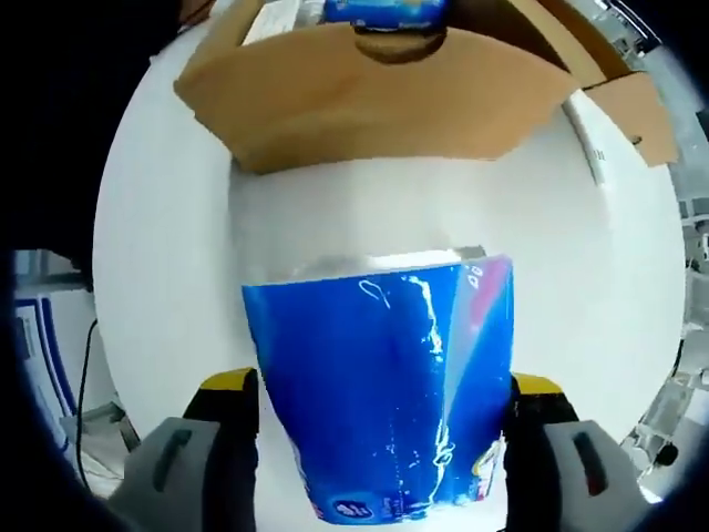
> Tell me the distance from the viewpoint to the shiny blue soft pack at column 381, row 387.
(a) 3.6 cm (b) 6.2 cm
b
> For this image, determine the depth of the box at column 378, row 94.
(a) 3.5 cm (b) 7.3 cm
b
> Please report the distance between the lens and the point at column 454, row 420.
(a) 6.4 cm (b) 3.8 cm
a
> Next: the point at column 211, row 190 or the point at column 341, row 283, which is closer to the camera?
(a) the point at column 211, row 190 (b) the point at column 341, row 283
b
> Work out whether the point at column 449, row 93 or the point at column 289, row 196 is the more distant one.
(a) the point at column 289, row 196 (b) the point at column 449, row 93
a
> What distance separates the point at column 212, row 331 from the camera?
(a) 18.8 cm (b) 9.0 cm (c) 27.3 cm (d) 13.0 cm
d
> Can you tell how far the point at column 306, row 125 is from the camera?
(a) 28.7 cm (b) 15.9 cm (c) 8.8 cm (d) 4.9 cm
c
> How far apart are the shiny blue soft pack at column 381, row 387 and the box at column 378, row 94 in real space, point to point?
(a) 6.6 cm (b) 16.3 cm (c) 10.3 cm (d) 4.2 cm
c
